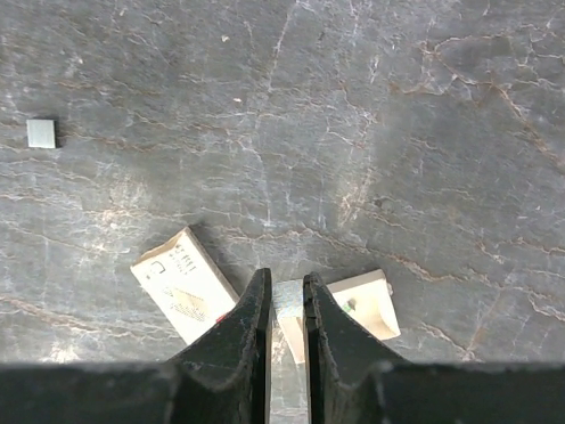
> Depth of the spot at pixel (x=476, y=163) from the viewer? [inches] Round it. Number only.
8
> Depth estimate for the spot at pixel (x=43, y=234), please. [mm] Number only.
215
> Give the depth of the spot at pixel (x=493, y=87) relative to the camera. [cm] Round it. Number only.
19
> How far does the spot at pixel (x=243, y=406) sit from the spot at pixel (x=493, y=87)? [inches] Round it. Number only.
7
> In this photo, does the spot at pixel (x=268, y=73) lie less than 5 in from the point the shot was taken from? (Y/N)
N
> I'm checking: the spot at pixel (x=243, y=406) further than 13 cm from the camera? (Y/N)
N
